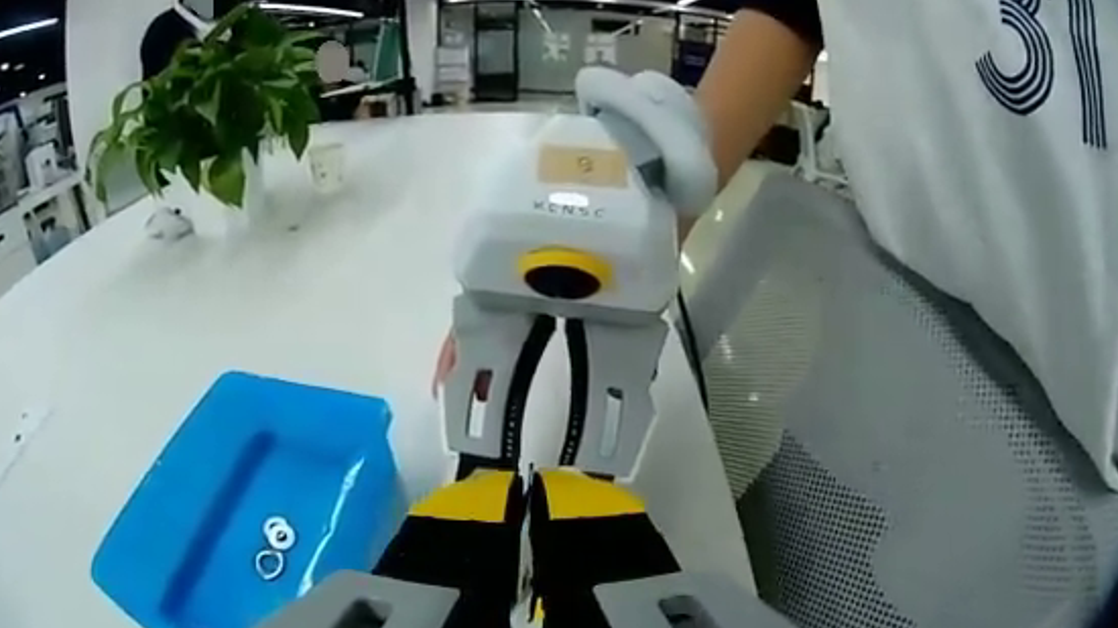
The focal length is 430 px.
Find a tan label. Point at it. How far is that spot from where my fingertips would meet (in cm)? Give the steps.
Where the fingertips would meet: at (533, 480), depth ≈ 11.6 cm
Tan label: at (562, 165), depth ≈ 12.5 cm
Forward = object depth − fingertip depth = 12.5 − 11.6 = 0.9 cm
Right of the fingertips ≈ 0.9 cm
Down from the fingertips ≈ -9.2 cm
Straight-line distance = √(forward² + right² + down²) = √(0.9² + 0.9² + (-9.2)²) = 9.3 cm
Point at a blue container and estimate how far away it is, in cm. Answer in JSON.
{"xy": [267, 448], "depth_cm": 23.0}
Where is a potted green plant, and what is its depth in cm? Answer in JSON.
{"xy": [236, 88], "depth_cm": 41.8}
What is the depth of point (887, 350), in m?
0.189
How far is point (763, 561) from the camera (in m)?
0.203
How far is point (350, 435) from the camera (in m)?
0.220
